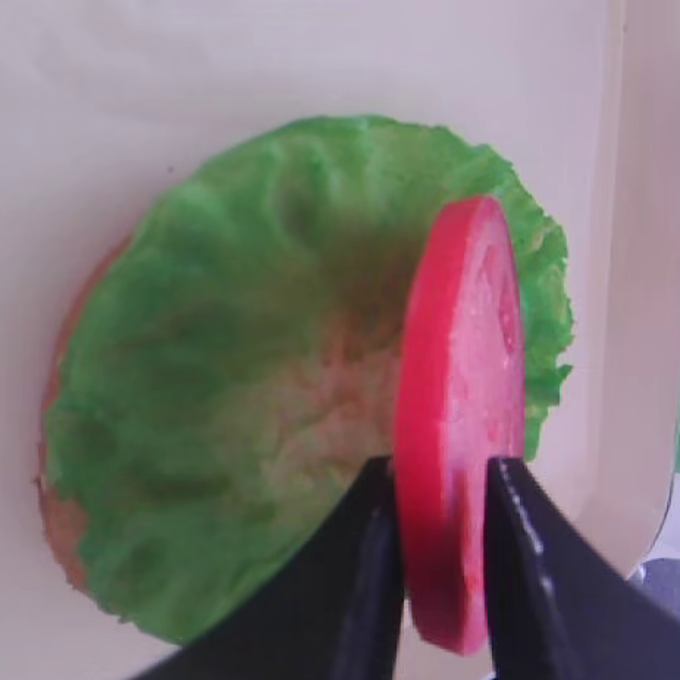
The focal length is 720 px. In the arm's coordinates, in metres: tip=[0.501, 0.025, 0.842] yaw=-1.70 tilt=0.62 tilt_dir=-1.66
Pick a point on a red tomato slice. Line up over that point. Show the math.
Red tomato slice: pixel (461, 411)
Where the gripper would land: (337, 401)
Offset right in the image ≈ -0.006 m, ignoring height (the point only appears right of the landing spot because of the viewpoint)
Offset up in the image ≈ 0.020 m
Image right, in the arm's axes = (cos(yaw), sin(yaw)) = (cos(-1.70), sin(-1.70)) = (-0.129, -0.992)
Image up, in the arm's axes = (-sin(yaw), cos(yaw)) = (0.992, -0.129)
Move = offset right * image right + offset up * image up = -0.006 * (-0.129, -0.992) + 0.020 * (0.992, -0.129) = (0.021, 0.003) m
Target = tip + move = (0.501, 0.025) + (0.021, 0.003) = (0.522, 0.028) m
Length of the move = sqrt(0.021^2 + 0.003^2) = 0.021 m
Lined up already (within 0.02 m)? 0.021 >= 0.02, so no
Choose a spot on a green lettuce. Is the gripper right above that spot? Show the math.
Green lettuce: pixel (237, 411)
Where the gripper would land: (337, 401)
Offset right in the image ≈ -0.021 m
Offset up in the image ≈ 0.003 m
Image right, in the arm's axes = (cos(yaw), sin(yaw)) = (cos(-1.70), sin(-1.70)) = (-0.129, -0.992)
Image up, in the arm's axes = (-sin(yaw), cos(yaw)) = (0.992, -0.129)
Move = offset right * image right + offset up * image up = -0.021 * (-0.129, -0.992) + 0.003 * (0.992, -0.129) = (0.006, 0.020) m
Target = tip + move = (0.501, 0.025) + (0.006, 0.020) = (0.507, 0.045) m
Length of the move = sqrt(0.006^2 + 0.020^2) = 0.021 m
Lined up (within 0.02 m)? 0.021 >= 0.02, so no
